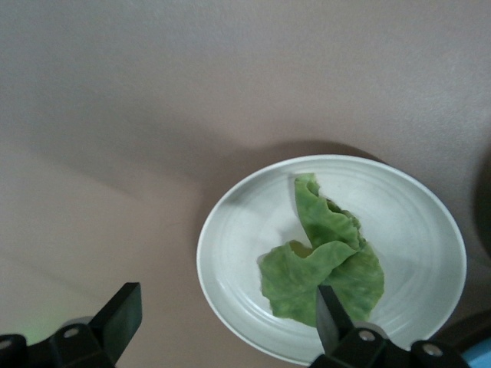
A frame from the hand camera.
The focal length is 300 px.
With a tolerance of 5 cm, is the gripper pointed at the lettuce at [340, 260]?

Nope

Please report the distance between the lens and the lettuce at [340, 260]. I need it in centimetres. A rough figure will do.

22

